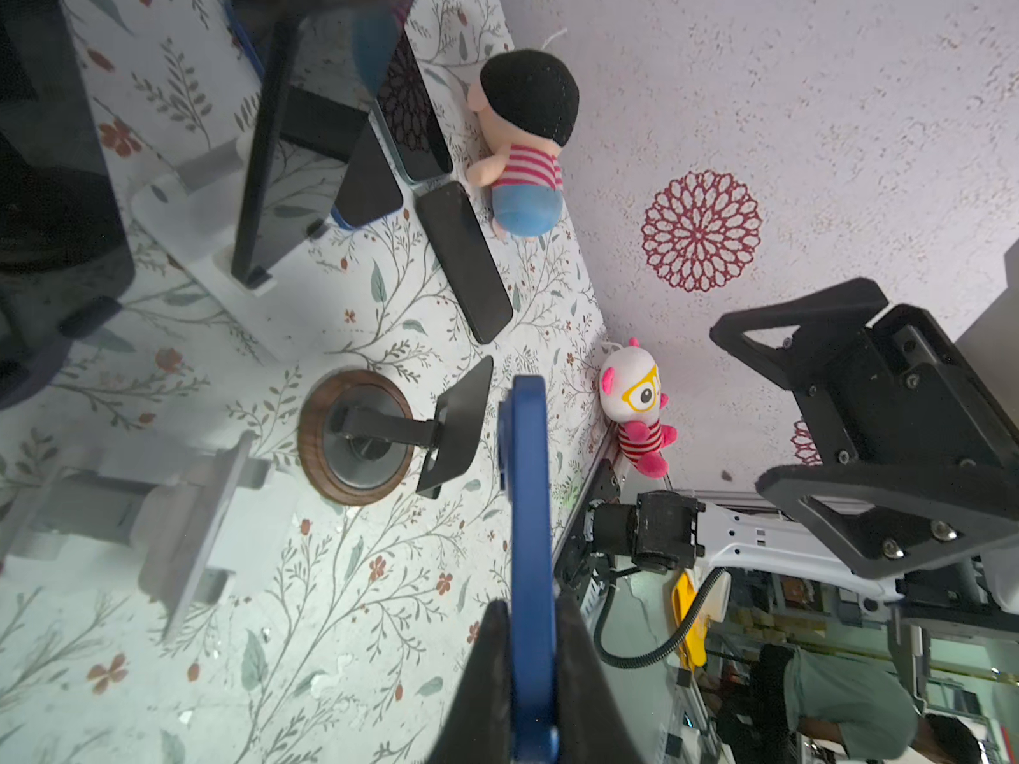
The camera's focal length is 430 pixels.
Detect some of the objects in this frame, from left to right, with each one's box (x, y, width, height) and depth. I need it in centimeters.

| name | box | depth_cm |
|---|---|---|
| white phone stand | [2, 432, 297, 210] | 14.4 |
| white phone stand | [131, 134, 214, 229] | 23.8 |
| black smartphone | [331, 125, 73, 105] | 34.3 |
| black smartphone | [377, 33, 76, 150] | 38.8 |
| black smartphone | [416, 182, 97, 162] | 41.2 |
| doll with striped shirt | [467, 50, 112, 189] | 43.2 |
| pink and white plush toy | [599, 338, 78, 141] | 62.8 |

